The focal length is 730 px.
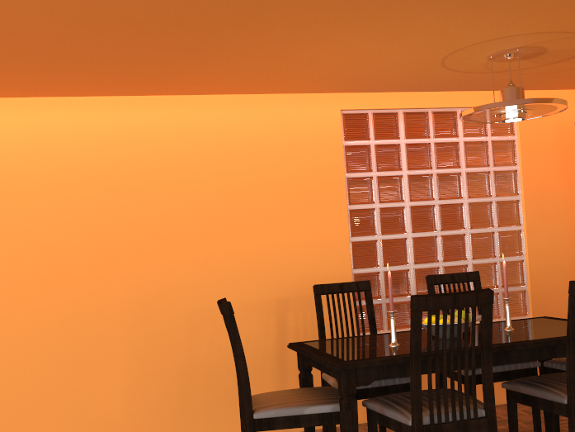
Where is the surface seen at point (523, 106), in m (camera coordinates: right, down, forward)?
(0.93, -0.43, 2.88)

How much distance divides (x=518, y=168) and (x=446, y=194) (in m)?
0.48

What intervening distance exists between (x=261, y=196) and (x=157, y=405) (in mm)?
1199

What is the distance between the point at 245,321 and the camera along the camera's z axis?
3827mm

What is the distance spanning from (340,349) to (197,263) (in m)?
1.24

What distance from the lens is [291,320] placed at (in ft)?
12.7

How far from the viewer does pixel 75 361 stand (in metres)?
3.62

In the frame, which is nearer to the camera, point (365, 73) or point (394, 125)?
point (365, 73)

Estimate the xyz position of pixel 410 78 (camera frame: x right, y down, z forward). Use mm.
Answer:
(562, -628, 3355)

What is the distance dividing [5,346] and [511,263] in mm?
2780

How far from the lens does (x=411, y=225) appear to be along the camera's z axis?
409 cm

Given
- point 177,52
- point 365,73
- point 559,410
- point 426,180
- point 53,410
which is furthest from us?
point 426,180

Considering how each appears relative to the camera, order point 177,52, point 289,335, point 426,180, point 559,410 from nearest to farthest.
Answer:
point 559,410
point 177,52
point 289,335
point 426,180

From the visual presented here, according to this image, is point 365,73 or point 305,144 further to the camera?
point 305,144

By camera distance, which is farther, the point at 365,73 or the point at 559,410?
the point at 365,73

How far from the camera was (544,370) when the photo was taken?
130 inches

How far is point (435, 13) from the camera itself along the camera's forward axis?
2.43 m

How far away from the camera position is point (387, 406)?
98.4 inches

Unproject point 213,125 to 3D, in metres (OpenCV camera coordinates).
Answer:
(-0.39, -0.47, 3.85)

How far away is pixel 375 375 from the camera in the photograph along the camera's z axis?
2514mm

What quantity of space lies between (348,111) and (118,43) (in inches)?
69.1

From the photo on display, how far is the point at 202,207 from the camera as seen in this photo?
3.81 meters

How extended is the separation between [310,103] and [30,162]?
1470 millimetres
